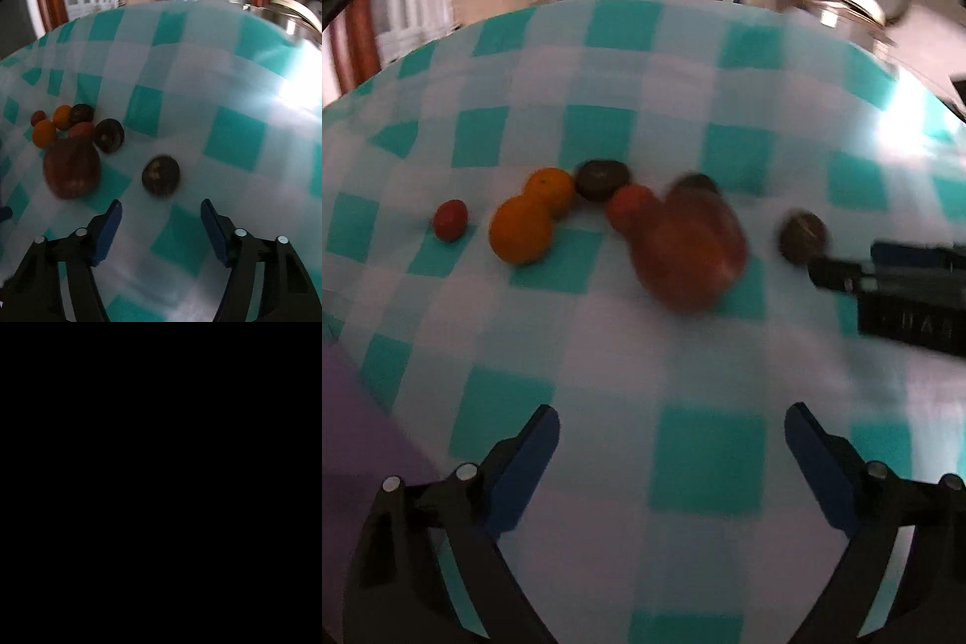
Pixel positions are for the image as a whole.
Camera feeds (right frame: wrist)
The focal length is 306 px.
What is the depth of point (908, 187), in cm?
17.7
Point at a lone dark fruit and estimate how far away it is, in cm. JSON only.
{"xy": [802, 236], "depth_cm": 18.6}
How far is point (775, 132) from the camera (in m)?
0.186
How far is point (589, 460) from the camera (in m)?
0.122
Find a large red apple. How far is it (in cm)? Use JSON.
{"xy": [689, 247], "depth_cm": 13.3}
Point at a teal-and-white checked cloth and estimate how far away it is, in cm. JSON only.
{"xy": [625, 357], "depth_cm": 14.8}
